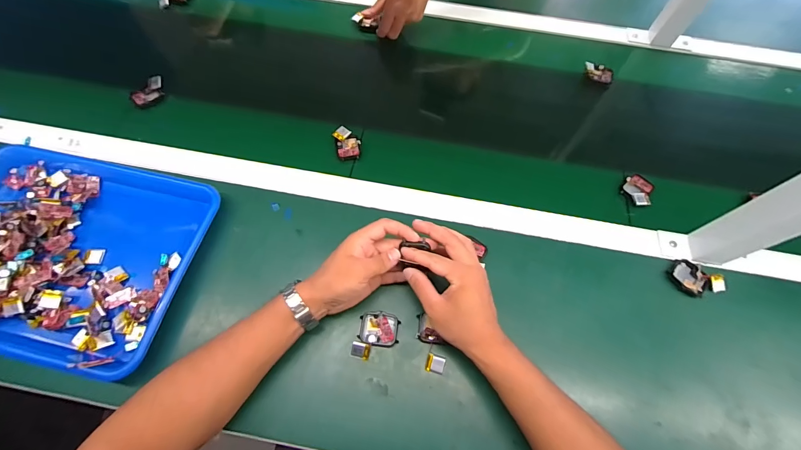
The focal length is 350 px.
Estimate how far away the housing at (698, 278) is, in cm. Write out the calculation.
Edge pixels: (669, 267), (724, 291)
Real size ≈ 7.8 cm
Size in the image = sqrt((724 - 669)^2 + (291 - 267)^2) = 60 px
Depth = focal length * real size / size in the image = 350 * 7.8 / 60 = 45.5 cm
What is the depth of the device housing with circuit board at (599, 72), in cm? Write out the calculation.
Edge pixels: (585, 69), (613, 77)
Real size ≈ 5.2 cm
Size in the image = sqrt((613 - 585)^2 + (77 - 69)^2) = 29 px
Depth = focal length * real size / size in the image = 350 * 5.2 / 29 = 62.8 cm
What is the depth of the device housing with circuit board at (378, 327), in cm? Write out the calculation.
Edge pixels: (359, 329), (397, 329)
Real size ≈ 4.6 cm
Size in the image = 397 - 359 = 38 px
Depth = focal length * real size / size in the image = 350 * 4.6 / 38 = 42.4 cm
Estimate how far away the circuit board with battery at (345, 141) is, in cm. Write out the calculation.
Edge pixels: (343, 125), (343, 160)
Real size ≈ 5.5 cm
Size in the image = 160 - 125 = 35 px
Depth = focal length * real size / size in the image = 350 * 5.5 / 35 = 55.0 cm
